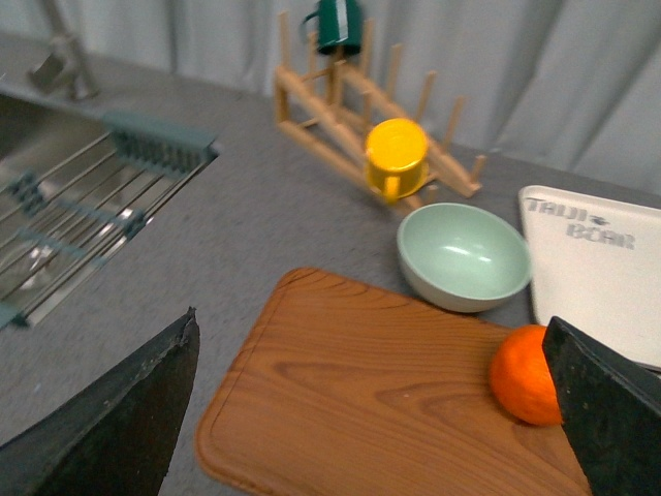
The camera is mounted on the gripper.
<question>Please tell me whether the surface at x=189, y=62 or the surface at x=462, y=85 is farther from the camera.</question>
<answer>the surface at x=189, y=62</answer>
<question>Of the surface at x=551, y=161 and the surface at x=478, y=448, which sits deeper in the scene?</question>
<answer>the surface at x=551, y=161</answer>
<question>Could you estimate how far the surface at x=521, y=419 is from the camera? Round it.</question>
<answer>13 in</answer>
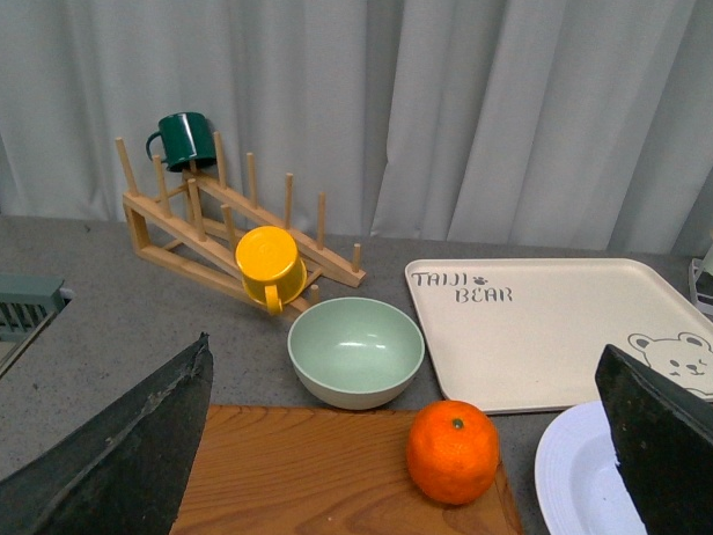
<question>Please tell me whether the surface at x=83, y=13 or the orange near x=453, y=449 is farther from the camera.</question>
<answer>the surface at x=83, y=13</answer>
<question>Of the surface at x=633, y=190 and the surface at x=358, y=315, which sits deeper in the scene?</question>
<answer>the surface at x=633, y=190</answer>
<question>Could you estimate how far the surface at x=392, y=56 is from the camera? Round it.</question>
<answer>25 in</answer>
